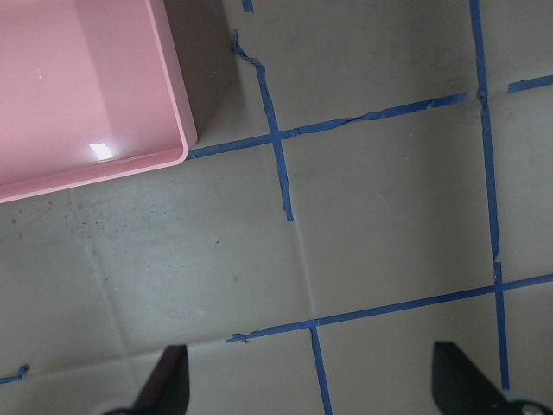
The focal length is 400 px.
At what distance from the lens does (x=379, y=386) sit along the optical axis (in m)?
0.537

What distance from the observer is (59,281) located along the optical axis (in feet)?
1.628

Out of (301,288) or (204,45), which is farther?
(301,288)

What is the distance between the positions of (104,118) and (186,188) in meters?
0.119

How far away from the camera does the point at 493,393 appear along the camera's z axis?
0.366 feet

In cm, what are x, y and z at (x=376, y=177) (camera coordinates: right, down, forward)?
(11.1, -3.2, 47.1)

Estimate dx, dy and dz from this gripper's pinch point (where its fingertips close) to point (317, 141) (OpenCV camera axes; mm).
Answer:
(30, -133, 301)

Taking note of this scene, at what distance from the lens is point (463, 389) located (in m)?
0.120

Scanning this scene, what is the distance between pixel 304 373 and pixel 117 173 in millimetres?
352

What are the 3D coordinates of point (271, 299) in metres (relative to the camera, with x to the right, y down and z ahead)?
(-0.013, 0.120, 0.506)

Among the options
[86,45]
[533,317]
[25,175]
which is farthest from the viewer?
[533,317]

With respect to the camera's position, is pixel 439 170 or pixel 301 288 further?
pixel 301 288

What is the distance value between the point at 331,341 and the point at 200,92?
1.149 feet

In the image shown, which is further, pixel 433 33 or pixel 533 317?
pixel 533 317

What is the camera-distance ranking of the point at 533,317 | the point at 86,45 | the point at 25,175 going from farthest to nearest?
the point at 533,317 → the point at 25,175 → the point at 86,45

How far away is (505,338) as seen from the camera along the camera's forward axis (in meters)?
0.523

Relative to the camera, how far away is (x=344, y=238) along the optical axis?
0.488 m

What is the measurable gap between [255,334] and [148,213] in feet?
0.673

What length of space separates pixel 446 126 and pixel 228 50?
26.0 centimetres

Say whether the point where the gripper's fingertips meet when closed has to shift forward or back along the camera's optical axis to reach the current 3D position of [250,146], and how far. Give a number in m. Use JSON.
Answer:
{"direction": "forward", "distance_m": 0.301}

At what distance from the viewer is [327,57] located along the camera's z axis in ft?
1.441

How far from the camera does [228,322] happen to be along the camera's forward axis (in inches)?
20.16

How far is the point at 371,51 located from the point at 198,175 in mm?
239

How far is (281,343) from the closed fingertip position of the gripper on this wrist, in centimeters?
38.0

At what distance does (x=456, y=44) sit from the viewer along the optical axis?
1.435 ft

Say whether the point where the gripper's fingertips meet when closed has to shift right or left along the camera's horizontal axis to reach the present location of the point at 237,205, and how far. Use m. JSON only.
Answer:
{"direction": "left", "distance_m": 0.064}

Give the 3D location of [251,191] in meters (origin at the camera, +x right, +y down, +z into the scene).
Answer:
(-0.035, -0.016, 0.473)
